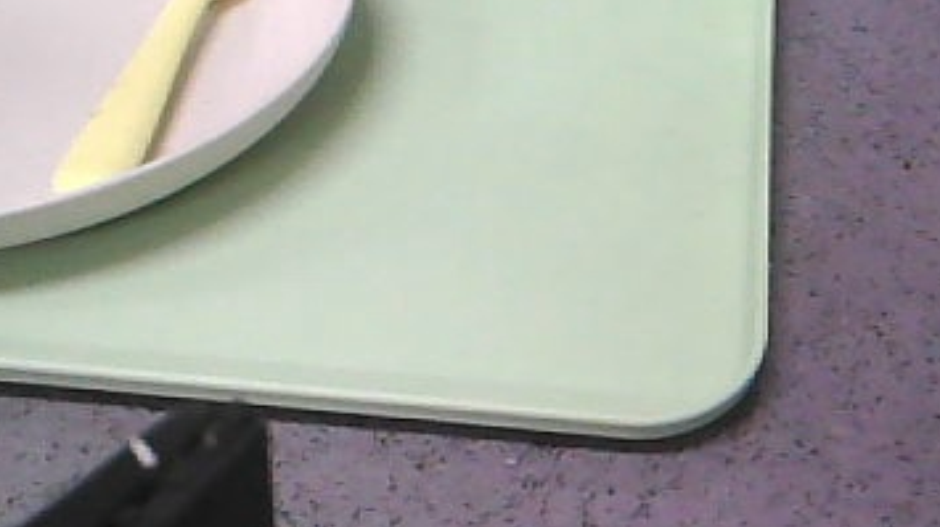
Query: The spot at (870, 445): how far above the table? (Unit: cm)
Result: about 0.0 cm
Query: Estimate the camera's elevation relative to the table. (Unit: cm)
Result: about 26.7 cm
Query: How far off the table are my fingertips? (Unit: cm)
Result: about 16.9 cm
